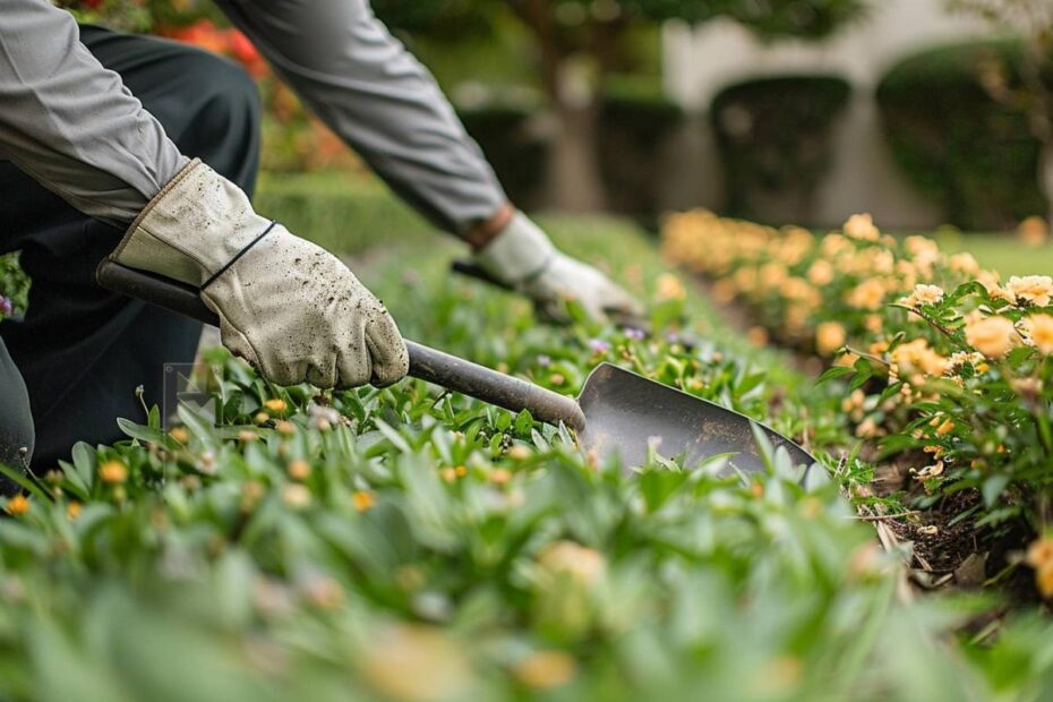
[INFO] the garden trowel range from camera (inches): 45.1
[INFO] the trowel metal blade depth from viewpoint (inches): 44.7
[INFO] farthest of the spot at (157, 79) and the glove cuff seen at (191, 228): spot at (157, 79)
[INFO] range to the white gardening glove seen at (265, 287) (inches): 40.8
